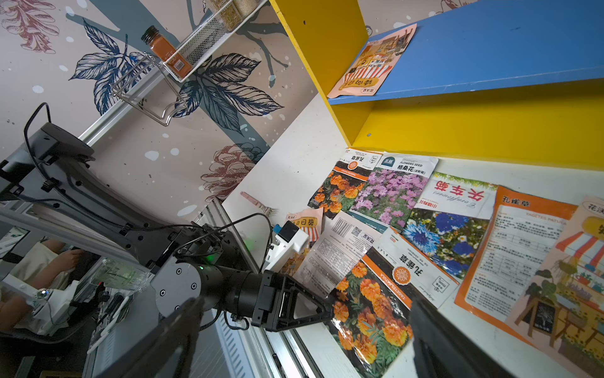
At its longest, the glossy marigold-print seed packet at column 336, row 193 measures roughly 0.167 m.
Looking through the camera, the glossy marigold-print seed packet at column 336, row 193 is about 0.480 m away.
